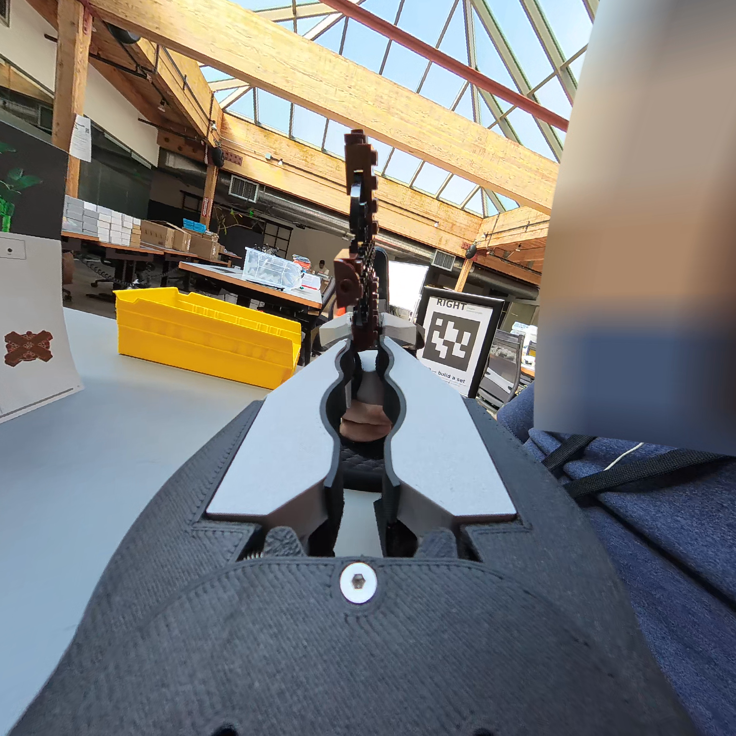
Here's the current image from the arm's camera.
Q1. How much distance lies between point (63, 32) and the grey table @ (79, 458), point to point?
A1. 524.1cm

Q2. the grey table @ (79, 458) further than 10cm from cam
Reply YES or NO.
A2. YES

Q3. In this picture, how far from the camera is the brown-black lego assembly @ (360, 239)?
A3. 11.8cm

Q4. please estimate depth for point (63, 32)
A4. 308.7cm

